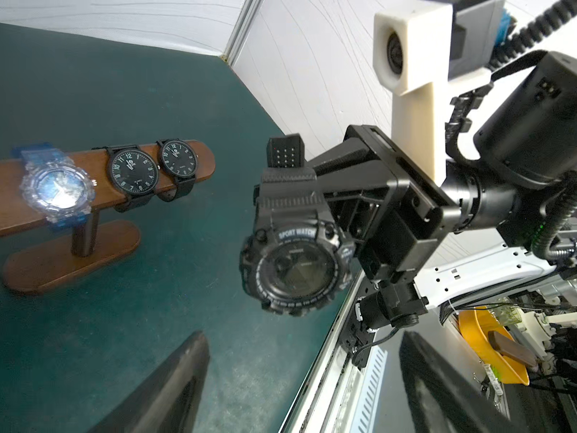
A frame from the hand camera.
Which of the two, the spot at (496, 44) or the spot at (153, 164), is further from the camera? the spot at (153, 164)
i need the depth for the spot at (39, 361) about 25.1 centimetres
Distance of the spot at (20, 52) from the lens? about 39.1 centimetres
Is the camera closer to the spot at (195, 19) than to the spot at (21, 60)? no
